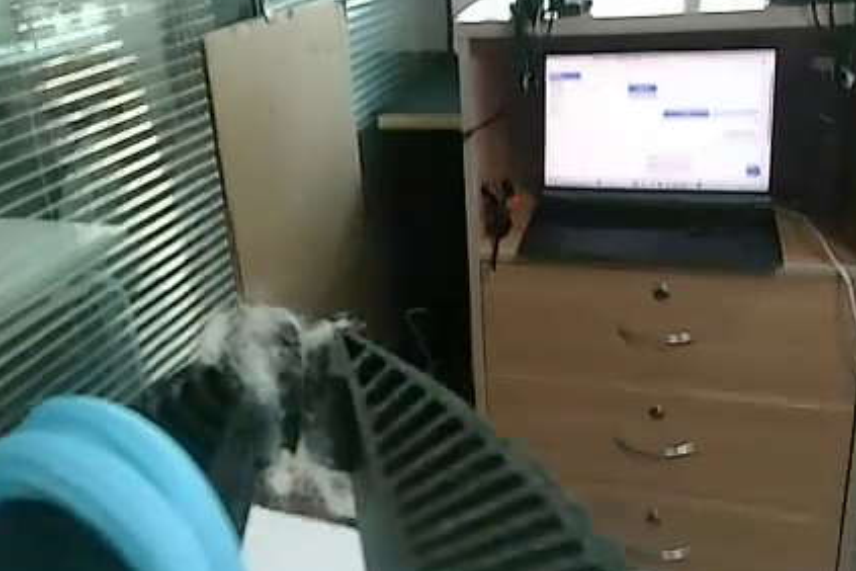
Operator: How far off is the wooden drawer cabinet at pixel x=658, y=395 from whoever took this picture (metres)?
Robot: 1.30 metres
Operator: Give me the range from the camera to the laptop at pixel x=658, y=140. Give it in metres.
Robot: 1.39 metres
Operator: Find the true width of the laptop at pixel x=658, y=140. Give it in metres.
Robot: 0.33 metres
